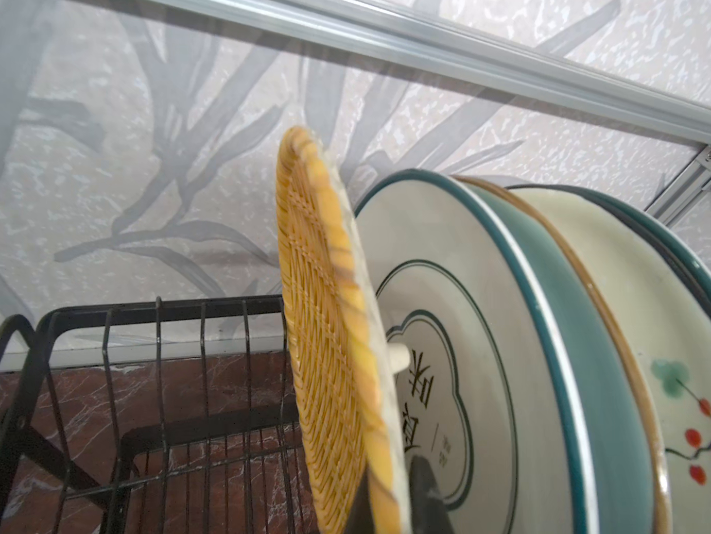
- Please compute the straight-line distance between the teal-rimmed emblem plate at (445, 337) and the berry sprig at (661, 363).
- 3 inches
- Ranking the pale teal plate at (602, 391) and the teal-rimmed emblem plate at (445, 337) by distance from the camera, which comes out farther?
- the teal-rimmed emblem plate
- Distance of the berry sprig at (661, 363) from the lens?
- 4 inches
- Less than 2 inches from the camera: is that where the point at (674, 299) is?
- no
